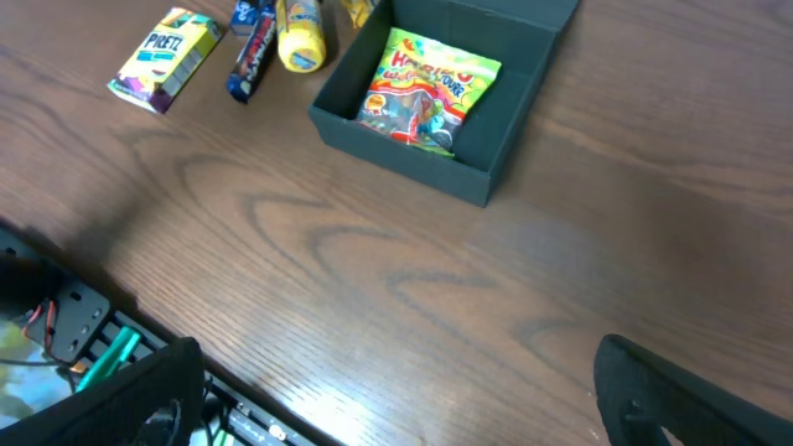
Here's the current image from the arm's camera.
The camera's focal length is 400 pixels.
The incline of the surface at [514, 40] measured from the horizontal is 89 degrees.
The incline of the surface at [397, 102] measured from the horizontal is 10 degrees.
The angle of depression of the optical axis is 69 degrees.
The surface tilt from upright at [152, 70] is 88 degrees.
